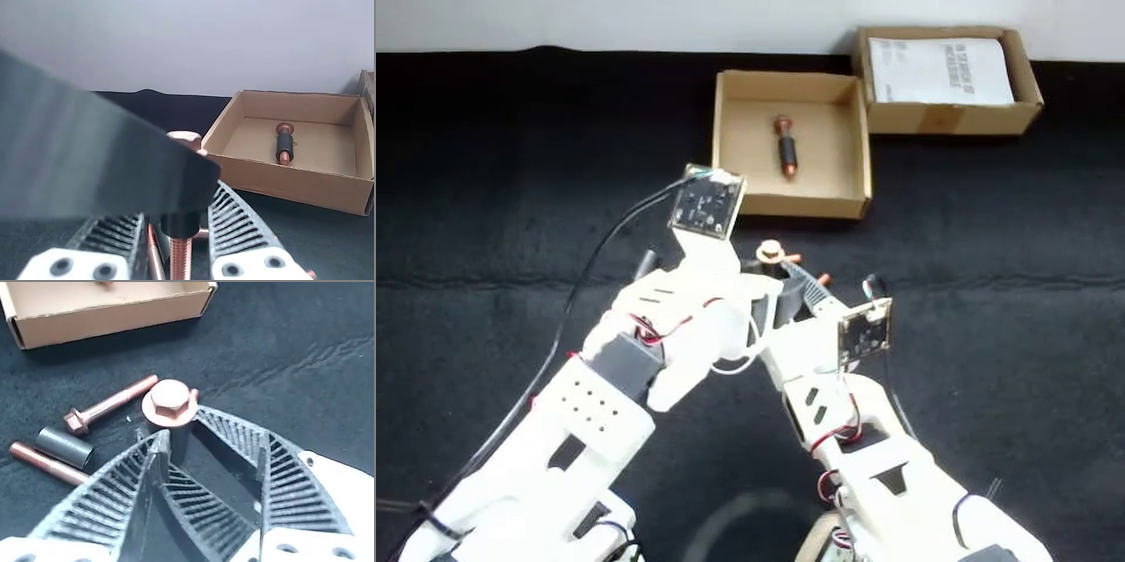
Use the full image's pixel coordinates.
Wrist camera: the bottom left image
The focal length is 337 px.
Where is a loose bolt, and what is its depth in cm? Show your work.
Location: (111, 404)
Endpoints: (67, 425), (158, 380)
Size in the image = sqrt((158 - 67)^2 + (425 - 380)^2) = 102 px
True size: about 7.6 cm
Distance from the camera = focal length * true size / size in the image = 337 * 7.6 / 102 = 25.1 cm
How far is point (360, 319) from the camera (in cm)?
37.4
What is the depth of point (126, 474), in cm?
10.7
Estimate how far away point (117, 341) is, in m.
0.268
